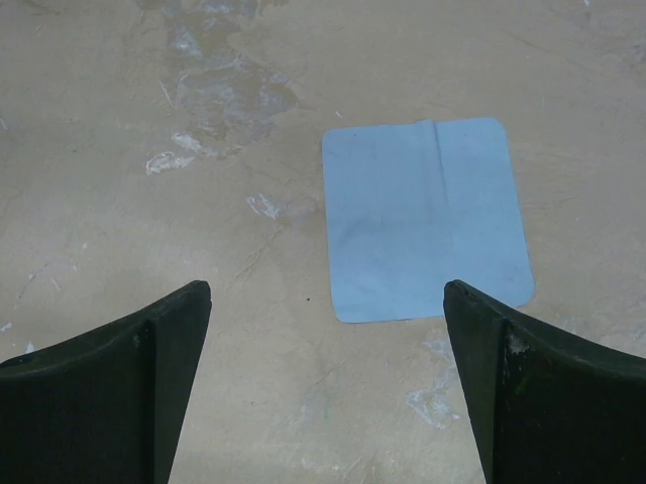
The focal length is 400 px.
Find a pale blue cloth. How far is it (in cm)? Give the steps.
Pixel: (422, 211)
Endpoints: (416, 123), (435, 315)
Apparent size = √((435 - 416)² + (315 - 123)²) = 193 px
Real size ≈ 13.5 cm
Distance = focal length × real size / apparent size = 400 × 13.5 / 193 = 28.0 cm
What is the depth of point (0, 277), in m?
0.265
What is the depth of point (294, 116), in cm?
28.0
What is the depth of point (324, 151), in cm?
27.8
